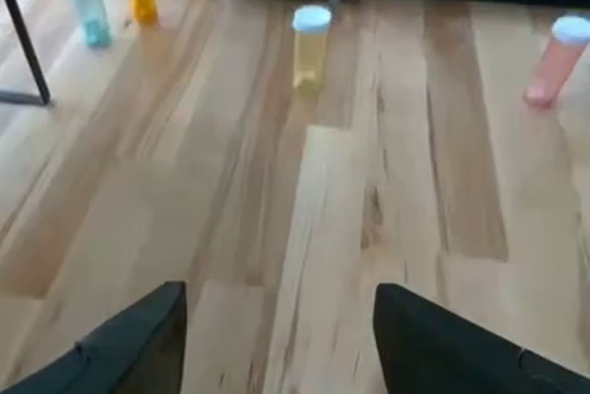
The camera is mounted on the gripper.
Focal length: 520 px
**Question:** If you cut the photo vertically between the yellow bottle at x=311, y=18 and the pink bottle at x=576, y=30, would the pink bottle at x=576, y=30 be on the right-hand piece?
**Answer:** yes

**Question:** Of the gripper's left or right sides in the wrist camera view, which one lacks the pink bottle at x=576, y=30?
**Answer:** left

